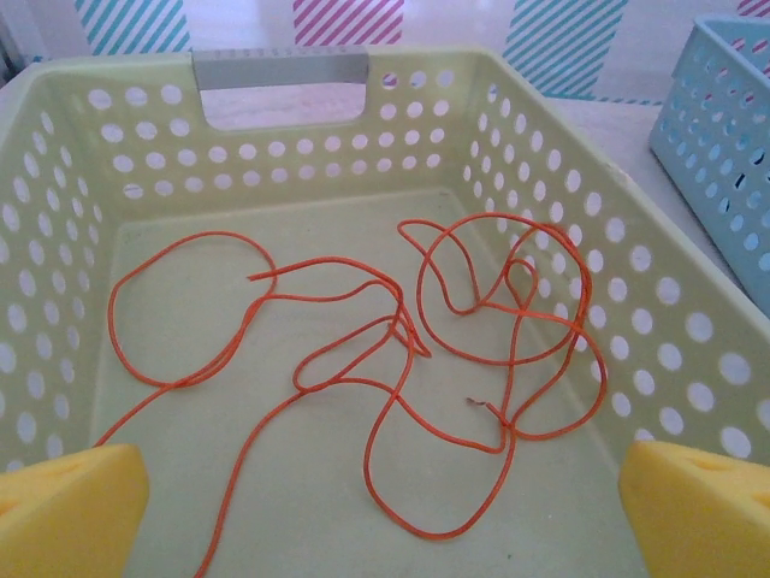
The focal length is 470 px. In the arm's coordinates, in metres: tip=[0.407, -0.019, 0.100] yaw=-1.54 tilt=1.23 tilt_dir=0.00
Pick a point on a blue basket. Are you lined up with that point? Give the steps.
Blue basket: pixel (722, 121)
Spot straight below the gripper: below the image
Error right in the image ~ 0.196 m
Error up in the image ~ 0.211 m
Image right, in the arm's axes = (cos(yaw), sin(yaw)) = (cos(-1.54), sin(-1.54)) = (0.031, -1.000)
Image up, in the arm's axes = (-sin(yaw), cos(yaw)) = (1.000, 0.031)
Move = error right * image right + error up * image up = 0.196 * (0.031, -1.000) + 0.211 * (1.000, 0.031) = (0.217, -0.189) m
Target = tip + move = (0.407, -0.019) + (0.217, -0.189) = (0.624, -0.208) m
Distance to move = sqrt(0.217**2 + (-0.189)**2) = 0.288 m
Lined up (within 0.02 m)? 0.288 >= 0.02, so no
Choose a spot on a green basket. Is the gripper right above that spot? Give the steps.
Green basket: pixel (362, 145)
Spot straight below the gripper: below the image
Error right in the image ~ -0.005 m
Error up in the image ~ 0.197 m
Image right, in the arm's axes = (cos(yaw), sin(yaw)) = (cos(-1.54), sin(-1.54)) = (0.031, -1.000)
Image up, in the arm's axes = (-sin(yaw), cos(yaw)) = (1.000, 0.031)
Move = error right * image right + error up * image up = -0.005 * (0.031, -1.000) + 0.197 * (1.000, 0.031) = (0.197, 0.011) m
Target = tip + move = (0.407, -0.019) + (0.197, 0.011) = (0.604, -0.008) m
Distance to move = sqrt(0.197**2 + 0.011**2) = 0.197 m
Lined up (within 0.02 m)? 0.197 >= 0.02, so no
